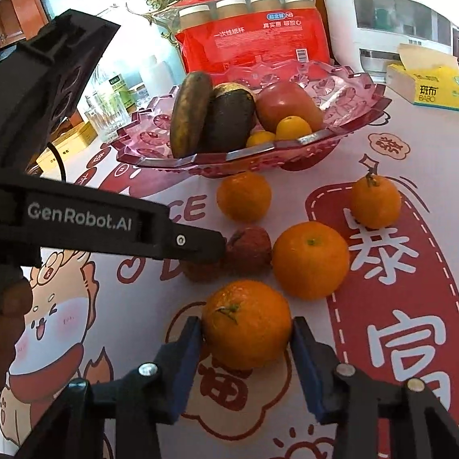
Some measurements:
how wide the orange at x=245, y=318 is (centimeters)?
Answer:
It's about 4.2cm across.
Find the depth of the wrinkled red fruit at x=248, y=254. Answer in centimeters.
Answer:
About 14.8cm from the camera.
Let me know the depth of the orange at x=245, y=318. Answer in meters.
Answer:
Roughly 0.105m from the viewpoint.
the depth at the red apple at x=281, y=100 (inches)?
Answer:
Roughly 7.5in from the viewpoint.
